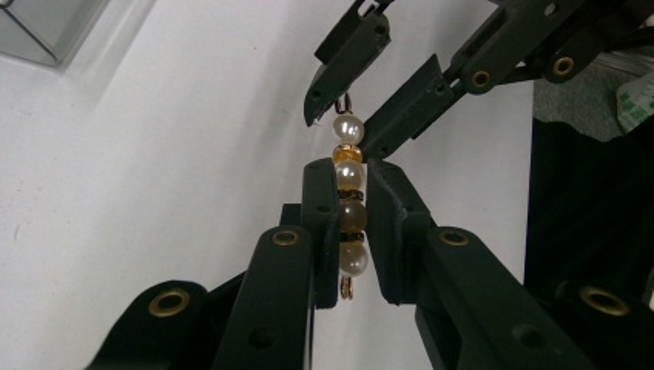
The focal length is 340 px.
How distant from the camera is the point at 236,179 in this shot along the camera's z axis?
168 mm

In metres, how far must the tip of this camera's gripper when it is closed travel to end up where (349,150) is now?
0.015

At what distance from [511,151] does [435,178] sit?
4.9cm

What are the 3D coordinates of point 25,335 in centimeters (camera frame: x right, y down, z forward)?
(-12.6, 6.3, 13.9)

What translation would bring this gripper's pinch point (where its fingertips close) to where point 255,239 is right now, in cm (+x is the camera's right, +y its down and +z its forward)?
(-4.4, 2.4, 4.8)

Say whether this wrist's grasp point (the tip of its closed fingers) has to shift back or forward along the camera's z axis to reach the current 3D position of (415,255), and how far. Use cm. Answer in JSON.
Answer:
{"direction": "back", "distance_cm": 3.6}

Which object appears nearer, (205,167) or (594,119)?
(205,167)

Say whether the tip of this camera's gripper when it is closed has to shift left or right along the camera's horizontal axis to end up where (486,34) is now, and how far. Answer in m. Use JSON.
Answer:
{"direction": "right", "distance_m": 0.042}

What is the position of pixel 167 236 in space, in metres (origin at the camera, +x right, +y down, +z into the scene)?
(-0.075, 0.024, 0.156)

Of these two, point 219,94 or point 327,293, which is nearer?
point 327,293

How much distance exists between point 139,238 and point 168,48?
10.7 cm

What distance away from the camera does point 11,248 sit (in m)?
0.148

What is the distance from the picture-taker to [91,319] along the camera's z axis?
14.3cm

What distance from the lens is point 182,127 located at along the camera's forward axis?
17.4 centimetres

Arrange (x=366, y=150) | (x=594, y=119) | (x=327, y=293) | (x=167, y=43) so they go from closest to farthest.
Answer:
(x=327, y=293) → (x=366, y=150) → (x=167, y=43) → (x=594, y=119)

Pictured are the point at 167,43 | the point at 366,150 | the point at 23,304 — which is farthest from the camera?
the point at 167,43

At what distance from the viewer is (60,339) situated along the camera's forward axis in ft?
0.458

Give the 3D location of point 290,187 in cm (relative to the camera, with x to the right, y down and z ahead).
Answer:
(-1.8, 0.1, 16.9)

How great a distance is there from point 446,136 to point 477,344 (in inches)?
5.99

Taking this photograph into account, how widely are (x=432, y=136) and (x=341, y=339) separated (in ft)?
0.378

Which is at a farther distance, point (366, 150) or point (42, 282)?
point (42, 282)

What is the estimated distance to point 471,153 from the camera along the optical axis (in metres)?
0.184

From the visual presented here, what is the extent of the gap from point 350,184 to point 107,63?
0.164m

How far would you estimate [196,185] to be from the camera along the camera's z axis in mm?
165

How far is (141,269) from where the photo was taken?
151 mm

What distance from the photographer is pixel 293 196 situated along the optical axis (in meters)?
0.167
